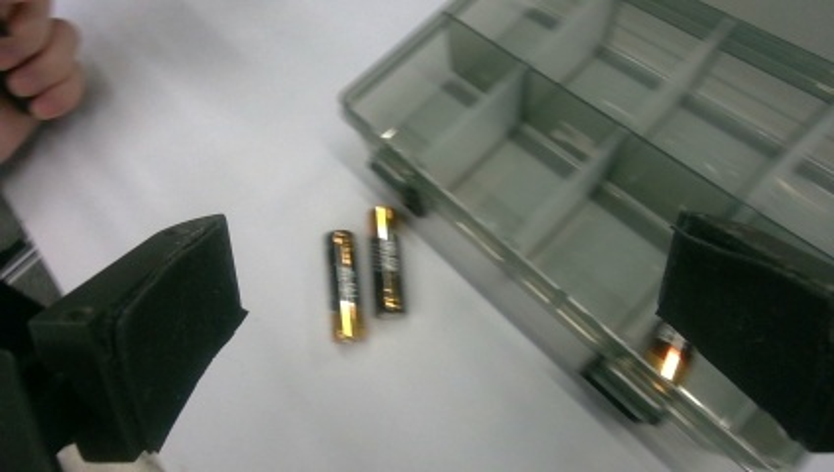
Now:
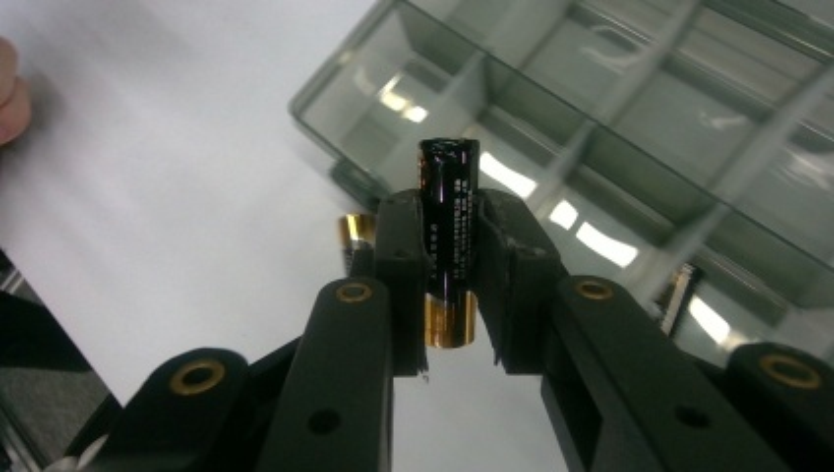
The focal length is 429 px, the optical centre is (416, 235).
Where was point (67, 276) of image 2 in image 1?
[82, 250]
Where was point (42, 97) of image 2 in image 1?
[92, 85]
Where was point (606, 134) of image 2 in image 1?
[638, 144]
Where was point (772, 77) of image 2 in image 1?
[781, 120]
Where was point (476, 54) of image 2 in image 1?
[519, 67]
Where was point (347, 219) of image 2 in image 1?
[375, 211]
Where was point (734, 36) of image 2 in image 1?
[746, 83]
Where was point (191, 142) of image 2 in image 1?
[229, 135]
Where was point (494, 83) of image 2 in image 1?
[530, 100]
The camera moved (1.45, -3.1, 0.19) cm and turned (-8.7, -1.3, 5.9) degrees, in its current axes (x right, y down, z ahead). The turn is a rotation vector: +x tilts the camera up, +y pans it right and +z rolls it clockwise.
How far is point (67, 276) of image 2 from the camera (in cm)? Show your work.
Same point in image 1: (82, 250)
Lens distortion: small
With the camera's turn undone = (82, 250) rotated by (8.7, 1.3, -5.9) degrees = (97, 218)
Parallax in y = 218 - 276 = -58 px
Pixels from centre = 218 - 235 = -17 px
Depth = (focal length * move down - pixels from centre * move ahead) / parallax = (429 * (-3.1) - (-17) * 0.19) / (-58) = (-1329.9 - (-3.23)) / (-58) = -1326.67 / (-58) = 22.9 cm
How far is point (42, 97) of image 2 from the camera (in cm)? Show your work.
Same point in image 1: (92, 85)
Lens distortion: small
With the camera's turn undone = (92, 85) rotated by (8.7, 1.3, -5.9) degrees = (70, 47)
Parallax in y = 47 - 97 = -50 px
Pixels from centre = 47 - 235 = -188 px
Depth = (focal length * move down - pixels from centre * move ahead) / parallax = (429 * (-3.1) - (-188) * 0.19) / (-50) = (-1329.9 - (-35.72)) / (-50) = -1294.18 / (-50) = 25.9 cm
